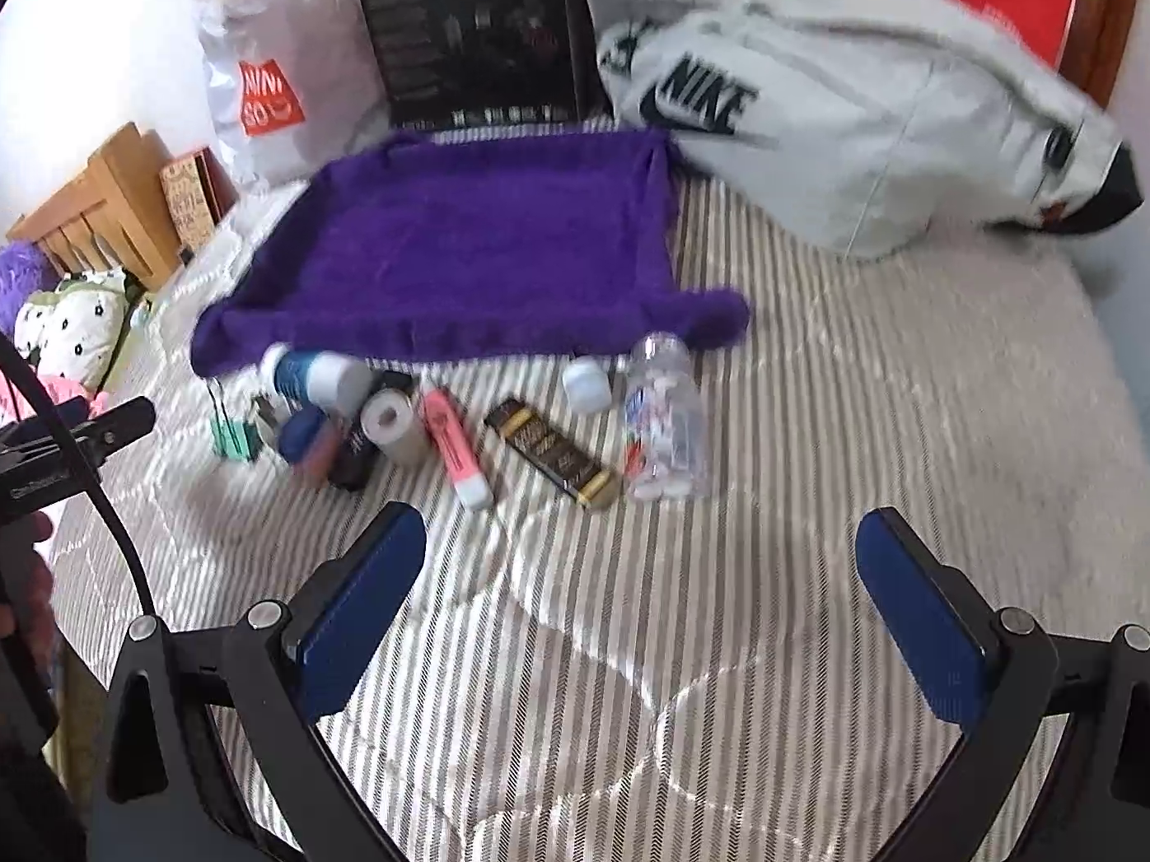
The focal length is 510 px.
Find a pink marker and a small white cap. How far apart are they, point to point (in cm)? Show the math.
Pink marker: at (446, 429), depth ~ 25.4 cm
Small white cap: at (587, 384), depth ~ 26.0 cm
Difference in the image plane ~ 8.0 cm
Depth difference = 26.0 - 25.4 = 0.6 cm
Total distance = sqrt(difference in the image plane**2 + depth difference**2) = sqrt(8.0**2 + 0.6**2) = 8.0 cm
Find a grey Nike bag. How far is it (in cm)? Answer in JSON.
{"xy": [806, 72], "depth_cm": 26.8}
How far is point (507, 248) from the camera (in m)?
0.348
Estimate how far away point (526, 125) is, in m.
0.469
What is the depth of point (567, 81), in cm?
42.8
